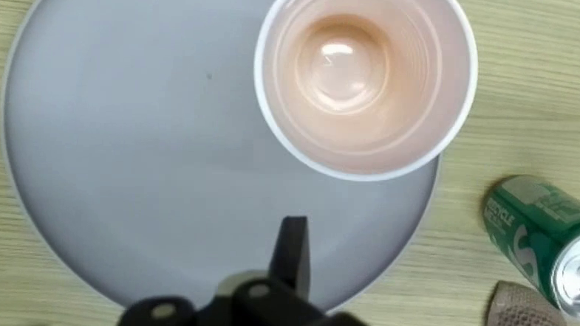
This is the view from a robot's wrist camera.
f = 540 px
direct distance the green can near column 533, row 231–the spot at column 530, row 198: 3.2 centimetres
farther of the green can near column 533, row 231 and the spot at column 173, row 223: the spot at column 173, row 223
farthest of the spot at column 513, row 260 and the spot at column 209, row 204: the spot at column 209, row 204
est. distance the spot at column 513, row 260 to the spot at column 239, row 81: 20.0 centimetres
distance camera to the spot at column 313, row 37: 32.5 centimetres
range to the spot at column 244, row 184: 35.7 centimetres
